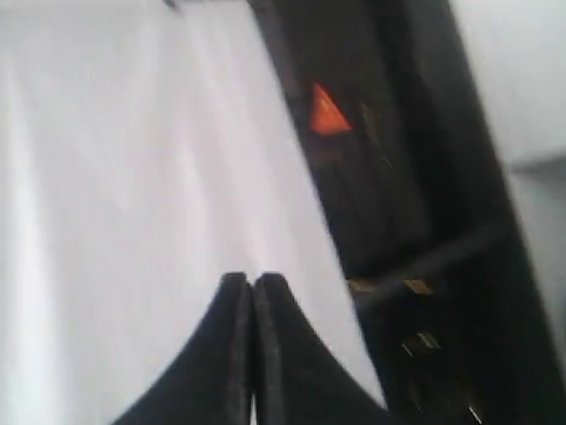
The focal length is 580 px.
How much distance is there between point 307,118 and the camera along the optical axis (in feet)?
7.48

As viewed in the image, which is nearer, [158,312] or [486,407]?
[158,312]

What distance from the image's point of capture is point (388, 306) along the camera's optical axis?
241.3 centimetres

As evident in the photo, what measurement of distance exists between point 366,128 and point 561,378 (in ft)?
3.93

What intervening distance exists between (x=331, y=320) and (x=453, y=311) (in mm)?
1535

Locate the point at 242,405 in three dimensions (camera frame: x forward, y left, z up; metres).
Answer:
(0.076, 0.005, -0.024)

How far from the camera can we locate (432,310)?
2.53m

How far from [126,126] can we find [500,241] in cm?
183.6

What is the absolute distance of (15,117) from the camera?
0.76 metres

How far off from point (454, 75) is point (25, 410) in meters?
1.95

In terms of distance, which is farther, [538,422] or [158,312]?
[538,422]

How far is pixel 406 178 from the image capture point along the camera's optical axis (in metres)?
2.47

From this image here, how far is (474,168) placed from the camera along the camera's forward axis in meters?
2.29

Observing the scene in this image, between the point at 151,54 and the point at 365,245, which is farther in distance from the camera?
the point at 365,245

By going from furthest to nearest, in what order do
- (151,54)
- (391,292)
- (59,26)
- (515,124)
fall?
(391,292)
(515,124)
(151,54)
(59,26)

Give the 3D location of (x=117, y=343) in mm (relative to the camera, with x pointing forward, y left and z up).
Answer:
(803, 228, -178)

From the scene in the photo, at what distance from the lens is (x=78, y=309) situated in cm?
77.1

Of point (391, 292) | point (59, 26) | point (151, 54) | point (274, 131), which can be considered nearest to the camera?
point (59, 26)

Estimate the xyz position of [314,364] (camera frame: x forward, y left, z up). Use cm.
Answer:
(8.4, -0.4, -2.1)

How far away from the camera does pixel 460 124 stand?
2267mm

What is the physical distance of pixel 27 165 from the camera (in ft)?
2.48

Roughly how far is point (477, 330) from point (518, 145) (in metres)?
0.80

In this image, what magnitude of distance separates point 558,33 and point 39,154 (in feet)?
5.92
